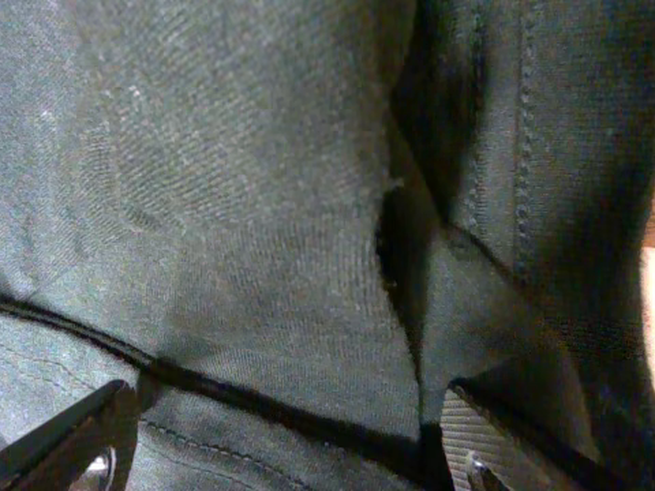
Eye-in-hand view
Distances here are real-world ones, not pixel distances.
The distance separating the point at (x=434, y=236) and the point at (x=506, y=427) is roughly 33 mm.
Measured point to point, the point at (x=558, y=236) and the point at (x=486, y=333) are 21 mm apart.
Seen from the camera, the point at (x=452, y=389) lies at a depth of 91 mm.
